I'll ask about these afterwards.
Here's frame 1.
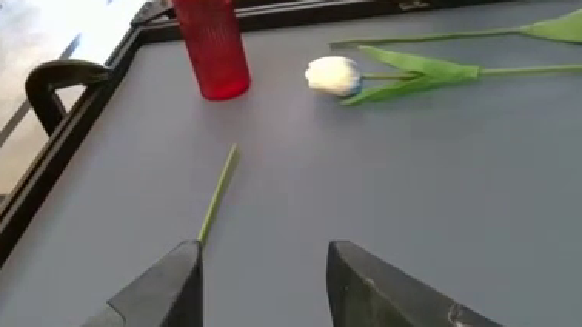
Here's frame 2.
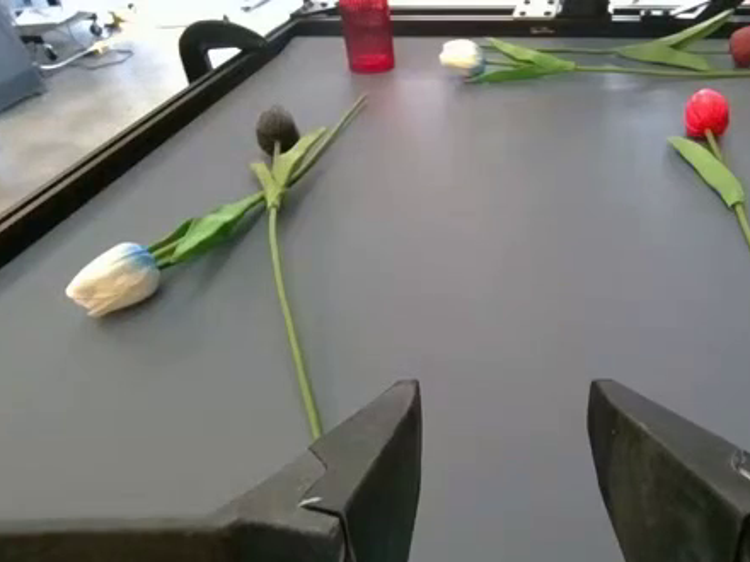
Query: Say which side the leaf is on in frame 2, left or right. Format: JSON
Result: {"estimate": "right"}
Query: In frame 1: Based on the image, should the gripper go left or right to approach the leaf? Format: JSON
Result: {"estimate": "right"}
